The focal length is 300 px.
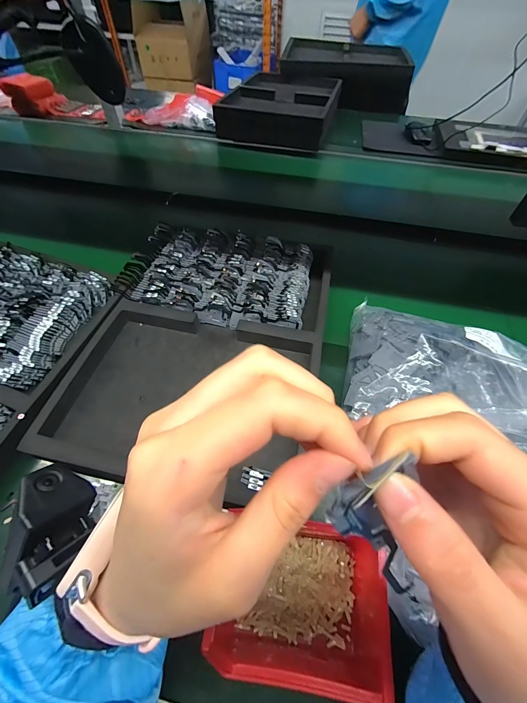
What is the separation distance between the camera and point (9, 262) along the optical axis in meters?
0.468

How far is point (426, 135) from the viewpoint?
832 mm

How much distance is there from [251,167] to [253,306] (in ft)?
2.230

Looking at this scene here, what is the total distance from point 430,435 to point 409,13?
5.362 ft

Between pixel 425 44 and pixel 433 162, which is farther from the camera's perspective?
pixel 425 44

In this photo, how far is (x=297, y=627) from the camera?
269mm

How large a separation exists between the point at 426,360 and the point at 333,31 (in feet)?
8.706

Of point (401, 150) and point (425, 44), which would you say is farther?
point (425, 44)

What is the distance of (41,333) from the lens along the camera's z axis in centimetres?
39.8

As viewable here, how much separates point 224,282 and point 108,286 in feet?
0.572

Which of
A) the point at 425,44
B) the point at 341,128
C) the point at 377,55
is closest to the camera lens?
the point at 341,128

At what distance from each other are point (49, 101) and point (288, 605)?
4.489 feet

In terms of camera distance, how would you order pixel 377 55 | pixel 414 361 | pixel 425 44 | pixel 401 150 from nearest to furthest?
1. pixel 414 361
2. pixel 401 150
3. pixel 377 55
4. pixel 425 44

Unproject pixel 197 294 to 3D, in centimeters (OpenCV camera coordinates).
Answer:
(-9.7, -8.4, 44.0)

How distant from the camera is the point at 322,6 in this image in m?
1.881

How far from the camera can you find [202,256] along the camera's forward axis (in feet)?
1.586

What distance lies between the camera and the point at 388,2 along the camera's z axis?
3.481ft

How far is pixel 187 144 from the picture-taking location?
2.919 ft

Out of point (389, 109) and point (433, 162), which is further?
point (389, 109)

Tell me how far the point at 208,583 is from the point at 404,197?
100.0cm

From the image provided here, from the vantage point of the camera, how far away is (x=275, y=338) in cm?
41.0

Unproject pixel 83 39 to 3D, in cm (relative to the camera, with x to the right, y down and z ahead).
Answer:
(-42.8, -74.0, 70.9)

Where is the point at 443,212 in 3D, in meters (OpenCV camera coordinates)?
(0.479, -0.368, 0.796)
